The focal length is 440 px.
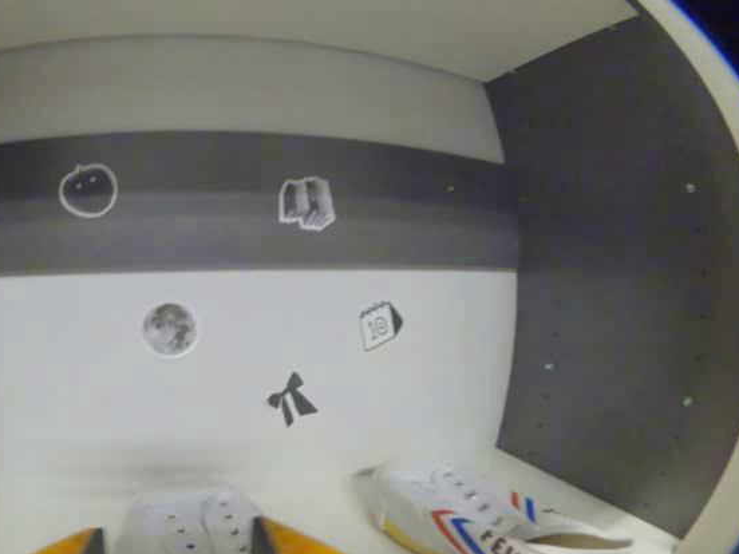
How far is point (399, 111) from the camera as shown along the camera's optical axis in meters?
0.41

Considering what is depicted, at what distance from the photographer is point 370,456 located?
15.51 inches

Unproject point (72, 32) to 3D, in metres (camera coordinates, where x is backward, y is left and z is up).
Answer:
(-0.263, 0.227, 0.269)

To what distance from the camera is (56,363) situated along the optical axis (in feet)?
0.88

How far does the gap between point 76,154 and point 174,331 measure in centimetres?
18.8

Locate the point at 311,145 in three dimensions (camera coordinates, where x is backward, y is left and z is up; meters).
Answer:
(-0.364, 0.043, 0.131)

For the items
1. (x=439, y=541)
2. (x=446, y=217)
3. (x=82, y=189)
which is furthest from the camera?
(x=446, y=217)

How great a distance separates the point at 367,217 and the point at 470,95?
234 mm

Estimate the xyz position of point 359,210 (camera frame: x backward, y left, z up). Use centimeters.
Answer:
(-38.2, 0.6, 6.6)

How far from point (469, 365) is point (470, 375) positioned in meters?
0.01

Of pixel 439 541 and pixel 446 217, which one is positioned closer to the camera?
pixel 439 541

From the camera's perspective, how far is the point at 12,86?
0.24m

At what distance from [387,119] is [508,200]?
0.544ft

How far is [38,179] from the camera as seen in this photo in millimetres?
259

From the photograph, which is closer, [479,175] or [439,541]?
[439,541]

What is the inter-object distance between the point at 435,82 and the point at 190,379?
0.43 meters

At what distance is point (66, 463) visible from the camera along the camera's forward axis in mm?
266

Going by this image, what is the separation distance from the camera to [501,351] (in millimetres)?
460

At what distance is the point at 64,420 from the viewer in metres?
0.27

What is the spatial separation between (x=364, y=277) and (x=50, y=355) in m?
0.28

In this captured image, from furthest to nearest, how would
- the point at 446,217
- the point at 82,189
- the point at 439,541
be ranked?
the point at 446,217
the point at 82,189
the point at 439,541

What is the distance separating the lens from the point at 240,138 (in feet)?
1.10

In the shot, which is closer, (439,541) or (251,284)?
(439,541)
